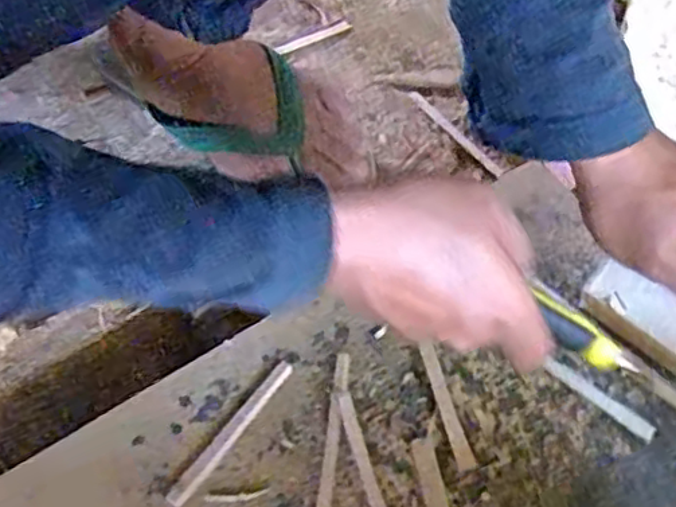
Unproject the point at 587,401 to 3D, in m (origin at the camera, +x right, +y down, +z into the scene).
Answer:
(0.136, 0.080, 0.430)

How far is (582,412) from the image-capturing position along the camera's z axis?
0.427 meters

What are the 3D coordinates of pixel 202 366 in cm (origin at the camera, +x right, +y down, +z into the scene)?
(-7.5, 6.2, 43.6)

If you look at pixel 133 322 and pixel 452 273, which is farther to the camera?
pixel 133 322

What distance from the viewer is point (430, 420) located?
1.387 ft

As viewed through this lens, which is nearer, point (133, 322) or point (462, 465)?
point (462, 465)

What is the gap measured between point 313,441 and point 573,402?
14.2cm

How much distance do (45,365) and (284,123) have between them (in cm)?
20.9

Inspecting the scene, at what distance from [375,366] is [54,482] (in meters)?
0.174

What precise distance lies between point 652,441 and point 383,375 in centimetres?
14.6

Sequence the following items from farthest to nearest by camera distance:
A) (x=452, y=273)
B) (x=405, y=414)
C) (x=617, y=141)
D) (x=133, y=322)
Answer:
(x=133, y=322)
(x=405, y=414)
(x=617, y=141)
(x=452, y=273)

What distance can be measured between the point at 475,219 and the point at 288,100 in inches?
9.12

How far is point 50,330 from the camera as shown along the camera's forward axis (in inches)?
18.59

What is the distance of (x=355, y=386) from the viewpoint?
1.415 ft

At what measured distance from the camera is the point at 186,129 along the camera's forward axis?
488mm

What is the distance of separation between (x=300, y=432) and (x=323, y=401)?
0.067 ft

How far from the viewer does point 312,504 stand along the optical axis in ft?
1.305

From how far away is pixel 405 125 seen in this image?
1.801 feet

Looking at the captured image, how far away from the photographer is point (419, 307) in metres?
0.327

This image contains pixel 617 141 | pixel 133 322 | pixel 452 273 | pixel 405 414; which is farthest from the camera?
pixel 133 322

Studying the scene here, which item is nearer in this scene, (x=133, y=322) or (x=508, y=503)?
(x=508, y=503)

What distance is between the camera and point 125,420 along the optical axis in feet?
1.360

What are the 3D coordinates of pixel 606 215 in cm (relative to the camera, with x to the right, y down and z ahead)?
(13.7, -1.9, 39.7)
